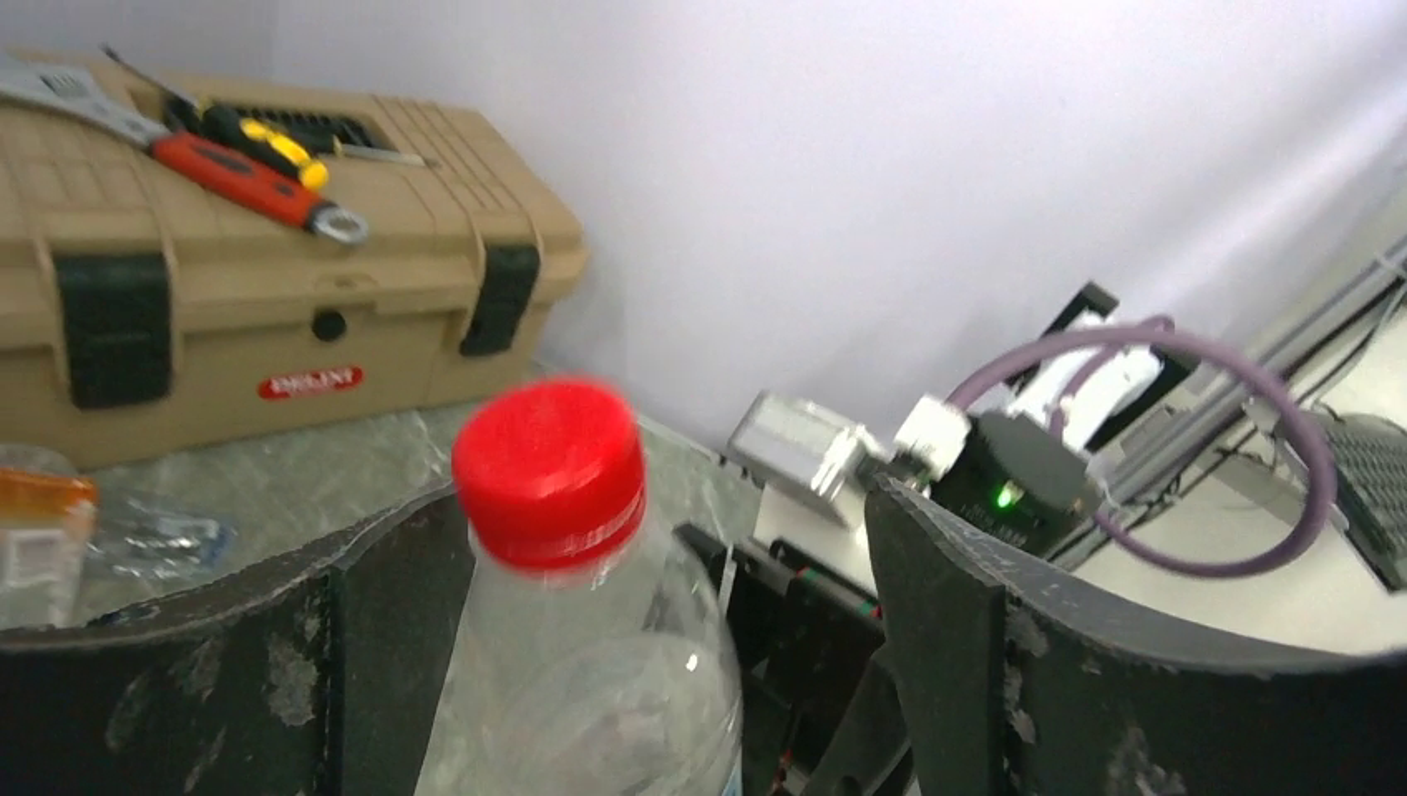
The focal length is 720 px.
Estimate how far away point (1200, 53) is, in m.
0.56
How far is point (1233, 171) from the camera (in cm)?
59.2
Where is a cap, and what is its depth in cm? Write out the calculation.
Location: (548, 473)
Edge pixels: (463, 506), (642, 446)
Size in the image = √((642 - 463)² + (506 - 446)²) = 189 px
Actual size ≈ 3.2 cm
Distance from the camera = focal length × actual size / size in the image = 720 × 3.2 / 189 = 12.2 cm
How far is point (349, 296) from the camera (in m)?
0.50
